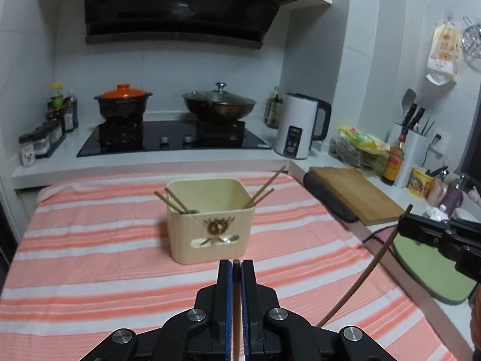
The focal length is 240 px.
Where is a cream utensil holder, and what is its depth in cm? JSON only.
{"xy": [215, 233], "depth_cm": 43.9}
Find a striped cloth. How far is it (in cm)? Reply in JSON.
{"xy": [94, 268], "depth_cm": 40.5}
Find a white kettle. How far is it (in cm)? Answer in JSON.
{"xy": [299, 128], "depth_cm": 82.3}
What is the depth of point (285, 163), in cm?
88.0
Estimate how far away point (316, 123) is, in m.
0.851
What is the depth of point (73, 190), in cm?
59.8
